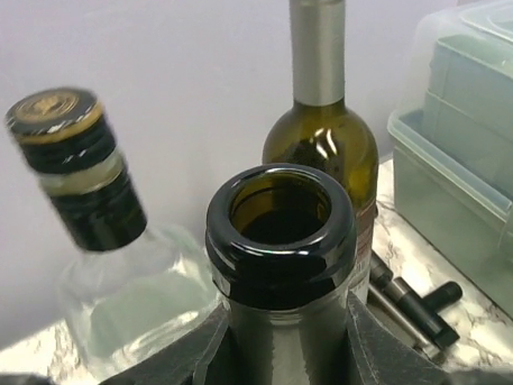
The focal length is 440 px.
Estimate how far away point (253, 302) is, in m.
0.088
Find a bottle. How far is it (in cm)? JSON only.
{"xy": [320, 135], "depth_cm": 24.8}
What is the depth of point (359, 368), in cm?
8.9
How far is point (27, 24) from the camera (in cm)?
29.9
